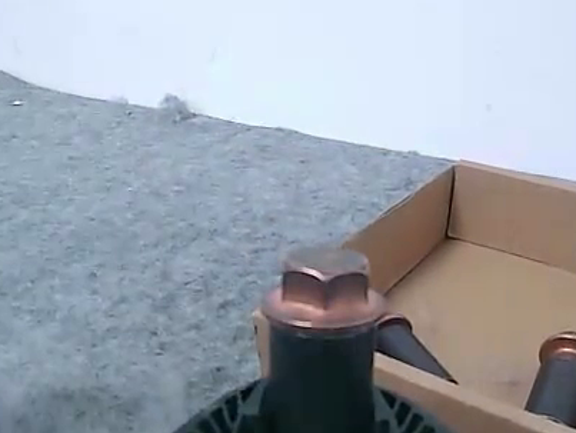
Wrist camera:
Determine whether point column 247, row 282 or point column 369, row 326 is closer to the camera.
Point column 369, row 326.
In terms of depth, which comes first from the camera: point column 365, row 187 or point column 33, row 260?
Point column 33, row 260.
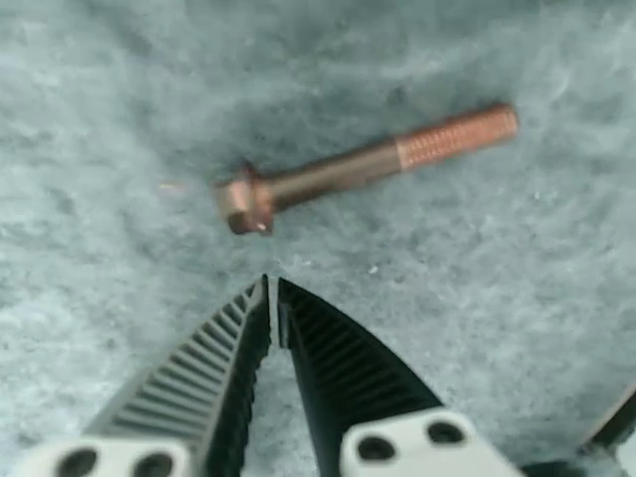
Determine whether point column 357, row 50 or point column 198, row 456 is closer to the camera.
Point column 198, row 456.
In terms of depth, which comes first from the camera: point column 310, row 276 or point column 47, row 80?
Point column 47, row 80.
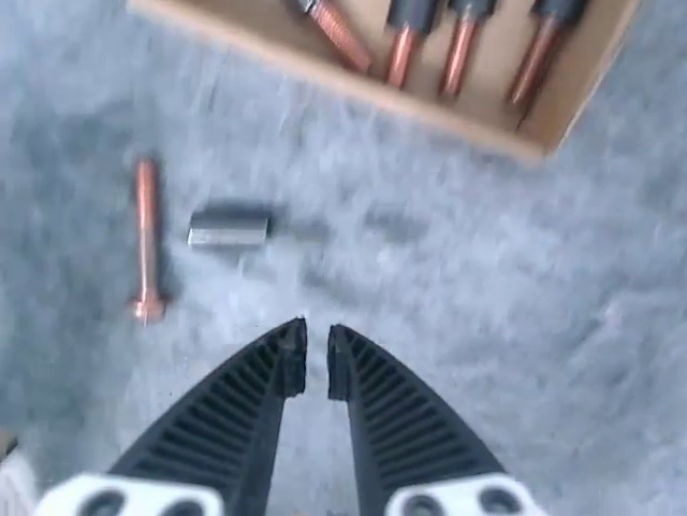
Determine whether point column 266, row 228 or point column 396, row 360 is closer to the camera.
Point column 396, row 360.
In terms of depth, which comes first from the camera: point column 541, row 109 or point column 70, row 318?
Point column 541, row 109.
